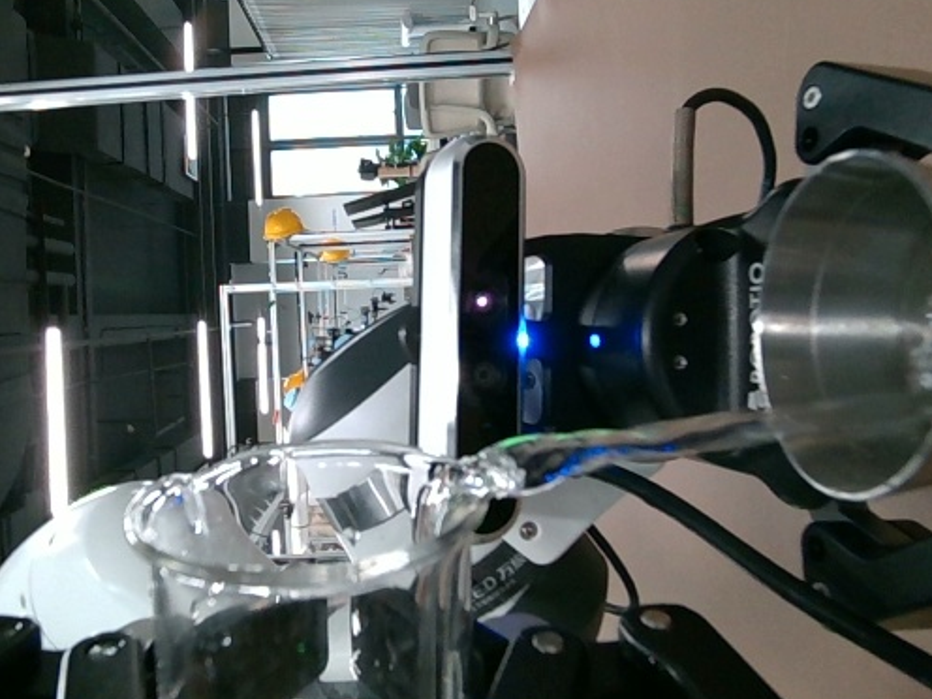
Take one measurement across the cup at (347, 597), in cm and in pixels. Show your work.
Physical size ≈ 4.6 cm
Endpoints: (155, 597), (468, 597)
Apparent size = 468 - 155 = 313 px
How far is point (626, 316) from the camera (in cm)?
17.4
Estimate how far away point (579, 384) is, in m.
0.196
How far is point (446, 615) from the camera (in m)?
0.107
